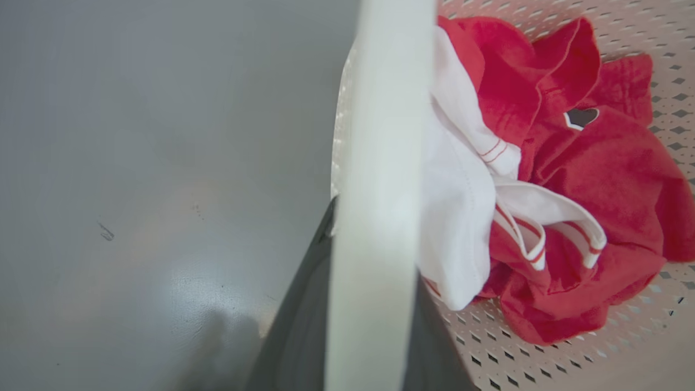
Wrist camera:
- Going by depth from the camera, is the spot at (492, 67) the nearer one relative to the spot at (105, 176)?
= yes
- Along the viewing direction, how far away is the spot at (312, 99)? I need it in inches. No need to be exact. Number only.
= 12
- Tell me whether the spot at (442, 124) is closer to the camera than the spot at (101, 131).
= yes
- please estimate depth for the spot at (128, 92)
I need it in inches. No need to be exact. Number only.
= 10
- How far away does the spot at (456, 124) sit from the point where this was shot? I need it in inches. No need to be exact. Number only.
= 5
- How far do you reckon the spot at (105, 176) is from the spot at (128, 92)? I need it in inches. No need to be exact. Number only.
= 3
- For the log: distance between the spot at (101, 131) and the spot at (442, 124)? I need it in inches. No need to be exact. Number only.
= 13
